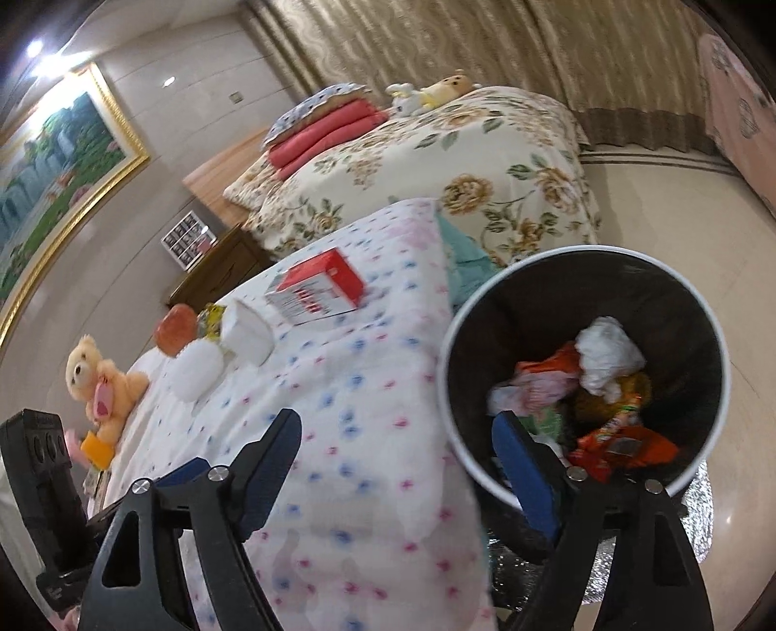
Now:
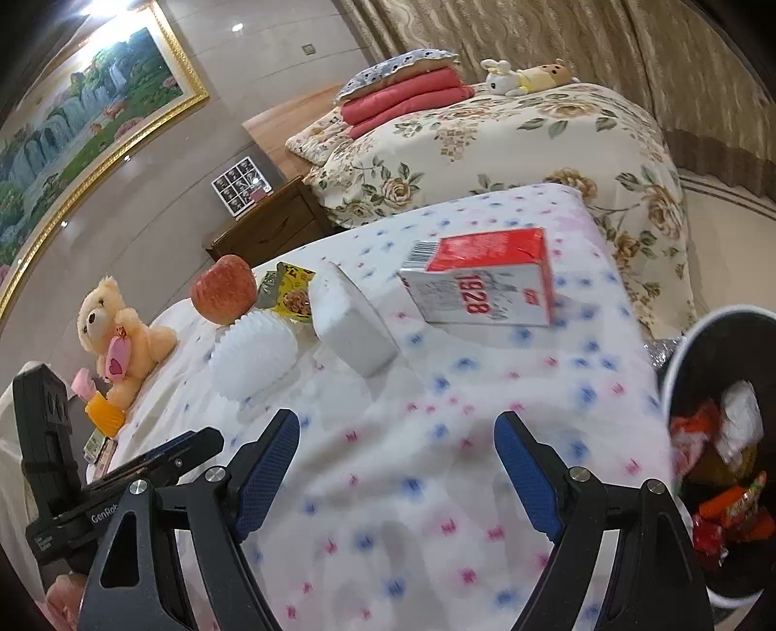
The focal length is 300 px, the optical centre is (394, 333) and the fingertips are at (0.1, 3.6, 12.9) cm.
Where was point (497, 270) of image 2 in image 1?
[308, 282]
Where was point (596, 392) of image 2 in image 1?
[366, 341]
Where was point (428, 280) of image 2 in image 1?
[280, 297]
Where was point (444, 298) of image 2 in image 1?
[293, 307]
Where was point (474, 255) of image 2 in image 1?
[300, 276]
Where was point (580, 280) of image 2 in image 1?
[386, 273]
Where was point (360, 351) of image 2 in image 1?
[253, 351]
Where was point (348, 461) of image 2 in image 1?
[243, 416]
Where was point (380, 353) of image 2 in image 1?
[265, 349]
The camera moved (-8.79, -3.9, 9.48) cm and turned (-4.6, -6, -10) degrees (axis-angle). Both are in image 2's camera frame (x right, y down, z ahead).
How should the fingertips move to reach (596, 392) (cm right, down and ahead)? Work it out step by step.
Same point in image 1: (366, 341)
Lens distortion: too large to triangulate
Estimated depth ≈ 11.1 cm
Right of the camera ≈ 9.2 cm
Down from the camera ≈ 2.7 cm
From the fingertips = (right, down, depth) - fingertips = (9.2, 2.7, 11.1) - (0.1, 3.6, 12.9) = (9.1, -0.9, -1.8) cm
Between the fingers? no
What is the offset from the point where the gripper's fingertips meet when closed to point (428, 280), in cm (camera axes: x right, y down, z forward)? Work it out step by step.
Same point in image 1: (280, 297)
Lens distortion: too large to triangulate
Estimated depth ≈ 17.0 cm
Right of the camera = (x - centre x) * depth / focal length = (428 - 394) * 17.0 / 300 = 1.9 cm
Down from the camera = (y - centre y) * depth / focal length = (280 - 333) * 17.0 / 300 = -3.0 cm
From the fingertips = (right, down, depth) - fingertips = (1.9, -3.0, 17.0) - (0.1, 3.6, 12.9) = (1.8, -6.6, 4.1) cm
Between the fingers? no
